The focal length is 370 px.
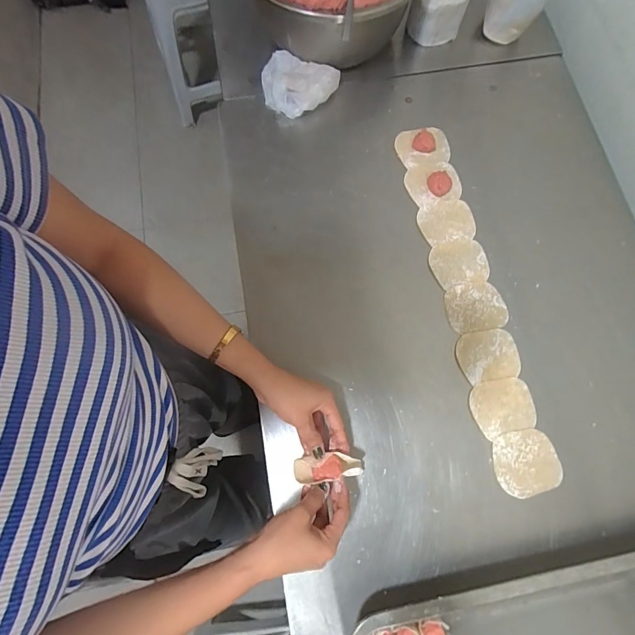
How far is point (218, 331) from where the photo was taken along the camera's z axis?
403 mm

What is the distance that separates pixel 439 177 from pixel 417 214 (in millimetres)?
65

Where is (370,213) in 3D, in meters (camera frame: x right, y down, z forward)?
(0.081, -0.159, 0.564)

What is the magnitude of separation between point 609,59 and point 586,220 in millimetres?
317

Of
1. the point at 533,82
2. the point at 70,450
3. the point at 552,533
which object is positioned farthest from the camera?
the point at 533,82

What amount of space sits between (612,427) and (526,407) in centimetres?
11.7

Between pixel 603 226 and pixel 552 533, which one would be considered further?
pixel 603 226

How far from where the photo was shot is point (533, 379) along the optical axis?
500mm

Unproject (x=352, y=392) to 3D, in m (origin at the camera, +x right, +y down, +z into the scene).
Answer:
(0.047, 0.100, 0.492)

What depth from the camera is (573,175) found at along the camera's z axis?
56.4 cm

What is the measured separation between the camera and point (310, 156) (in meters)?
0.59

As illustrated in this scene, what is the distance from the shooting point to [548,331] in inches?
20.36

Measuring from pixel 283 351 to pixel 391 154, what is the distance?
36.4 centimetres

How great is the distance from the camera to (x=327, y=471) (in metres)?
0.43

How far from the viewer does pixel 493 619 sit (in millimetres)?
423

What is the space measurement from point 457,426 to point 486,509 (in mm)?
102

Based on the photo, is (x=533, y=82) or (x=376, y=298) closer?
(x=376, y=298)

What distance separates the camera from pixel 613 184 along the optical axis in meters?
0.56

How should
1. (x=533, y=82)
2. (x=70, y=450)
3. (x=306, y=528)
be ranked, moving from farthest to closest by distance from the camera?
(x=533, y=82)
(x=306, y=528)
(x=70, y=450)

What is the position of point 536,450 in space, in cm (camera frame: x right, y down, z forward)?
(28.3, 17.2, 47.6)

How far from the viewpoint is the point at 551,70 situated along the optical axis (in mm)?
625

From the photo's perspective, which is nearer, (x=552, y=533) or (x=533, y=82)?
(x=552, y=533)

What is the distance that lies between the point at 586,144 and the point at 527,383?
0.39 meters
